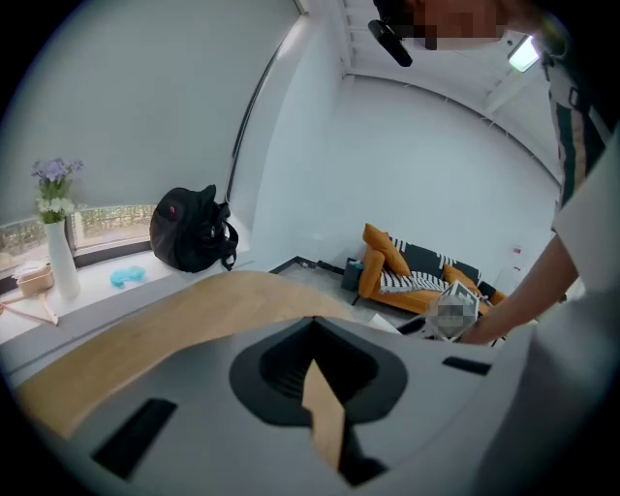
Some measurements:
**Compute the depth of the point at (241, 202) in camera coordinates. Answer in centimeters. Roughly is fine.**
roughly 87 cm

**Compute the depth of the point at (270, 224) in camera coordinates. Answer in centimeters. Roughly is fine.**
roughly 106 cm

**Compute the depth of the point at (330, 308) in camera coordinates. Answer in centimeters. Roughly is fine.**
roughly 44 cm

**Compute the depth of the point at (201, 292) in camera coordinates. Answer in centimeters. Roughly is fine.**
roughly 35 cm

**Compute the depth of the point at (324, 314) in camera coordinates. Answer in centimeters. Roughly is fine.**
roughly 40 cm

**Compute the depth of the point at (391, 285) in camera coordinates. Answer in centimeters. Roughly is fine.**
roughly 102 cm

